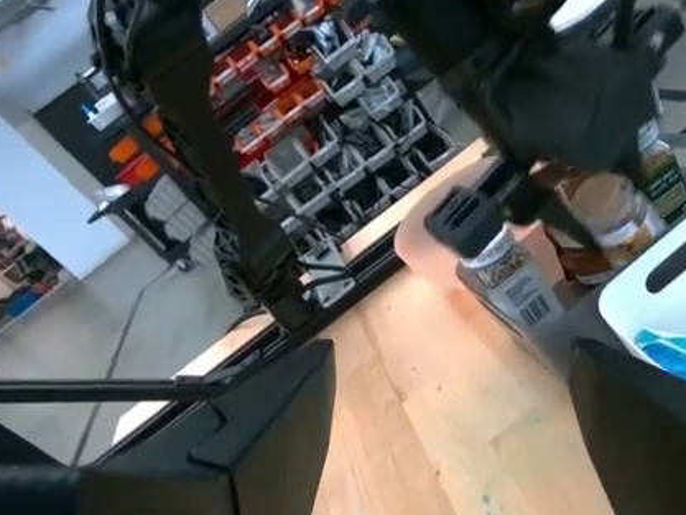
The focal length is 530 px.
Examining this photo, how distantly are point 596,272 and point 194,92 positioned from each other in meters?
0.372

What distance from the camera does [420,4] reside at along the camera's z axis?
0.259 m

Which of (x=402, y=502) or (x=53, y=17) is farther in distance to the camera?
(x=53, y=17)

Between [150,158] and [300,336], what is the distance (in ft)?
7.160

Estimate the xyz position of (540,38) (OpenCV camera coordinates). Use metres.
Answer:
(0.100, -0.111, 0.261)

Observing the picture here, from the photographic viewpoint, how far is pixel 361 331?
0.620 m

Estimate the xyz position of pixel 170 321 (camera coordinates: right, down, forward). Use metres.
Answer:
(-1.158, 0.440, 3.745)

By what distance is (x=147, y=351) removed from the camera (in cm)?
356.1

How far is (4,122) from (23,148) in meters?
0.248

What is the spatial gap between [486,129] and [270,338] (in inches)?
18.75

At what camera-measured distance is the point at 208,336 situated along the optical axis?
3130 millimetres

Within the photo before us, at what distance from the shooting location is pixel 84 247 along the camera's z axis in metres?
5.357

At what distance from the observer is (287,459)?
0.249ft

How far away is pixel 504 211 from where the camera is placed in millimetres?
300

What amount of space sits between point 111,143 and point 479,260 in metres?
2.504

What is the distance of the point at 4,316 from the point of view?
545.0cm

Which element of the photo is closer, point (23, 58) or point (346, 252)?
point (346, 252)

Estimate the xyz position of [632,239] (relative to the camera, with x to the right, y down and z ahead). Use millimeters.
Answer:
(194, -12, 337)

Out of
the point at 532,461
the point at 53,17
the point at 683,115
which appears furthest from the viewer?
the point at 53,17

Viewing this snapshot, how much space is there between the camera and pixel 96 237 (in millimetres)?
5341

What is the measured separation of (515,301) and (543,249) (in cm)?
6.7

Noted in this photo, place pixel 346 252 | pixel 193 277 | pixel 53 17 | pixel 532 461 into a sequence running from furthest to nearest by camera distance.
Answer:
pixel 53 17, pixel 193 277, pixel 346 252, pixel 532 461

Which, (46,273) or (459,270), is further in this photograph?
(46,273)
